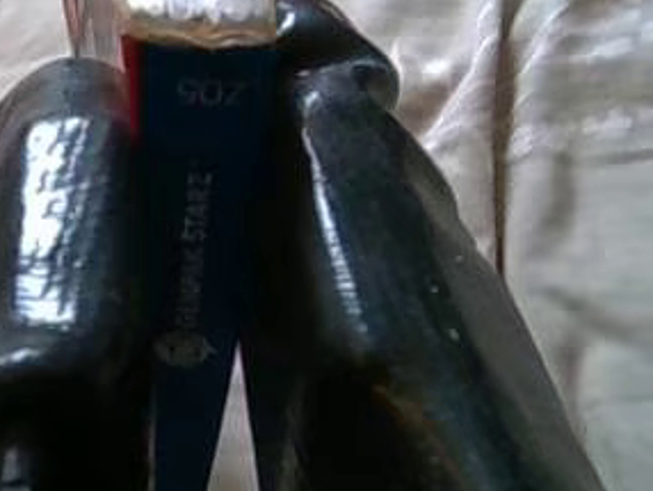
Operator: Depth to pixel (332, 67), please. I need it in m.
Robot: 0.077 m
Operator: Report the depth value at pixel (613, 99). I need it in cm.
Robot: 35.7 cm
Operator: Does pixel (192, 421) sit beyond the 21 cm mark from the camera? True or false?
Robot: false
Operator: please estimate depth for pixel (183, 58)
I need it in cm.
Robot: 6.6 cm
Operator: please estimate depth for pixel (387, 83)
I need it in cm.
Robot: 8.0 cm
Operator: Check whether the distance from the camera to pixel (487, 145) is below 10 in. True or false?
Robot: false
